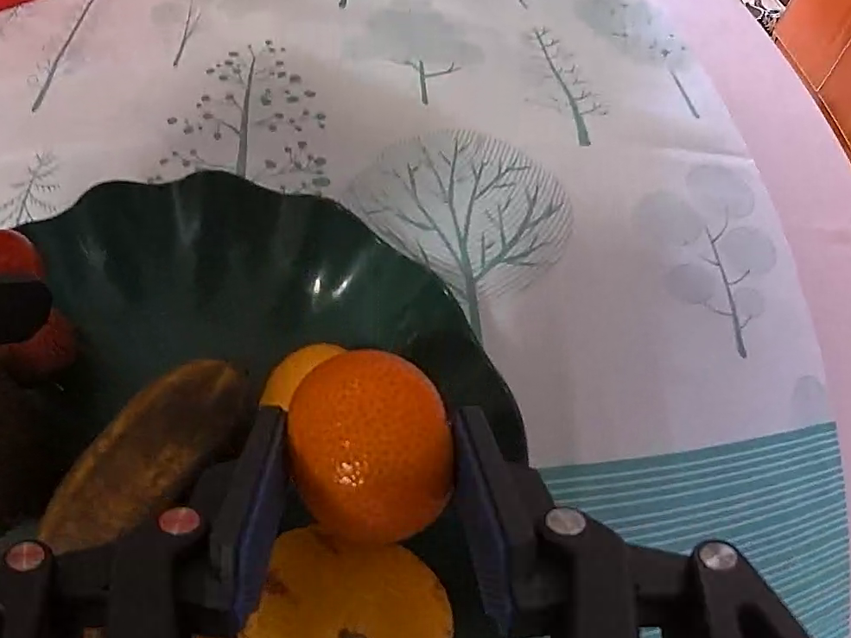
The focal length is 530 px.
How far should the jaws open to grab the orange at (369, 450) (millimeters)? around 35 millimeters
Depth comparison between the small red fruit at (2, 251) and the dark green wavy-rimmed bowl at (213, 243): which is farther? the dark green wavy-rimmed bowl
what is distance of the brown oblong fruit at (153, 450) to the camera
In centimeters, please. around 13.0 centimeters
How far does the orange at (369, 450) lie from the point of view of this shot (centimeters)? around 10.3 centimeters
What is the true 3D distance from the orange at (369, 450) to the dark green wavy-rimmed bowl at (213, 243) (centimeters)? around 11.2 centimeters
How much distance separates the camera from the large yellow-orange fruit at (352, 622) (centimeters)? around 9.9 centimeters
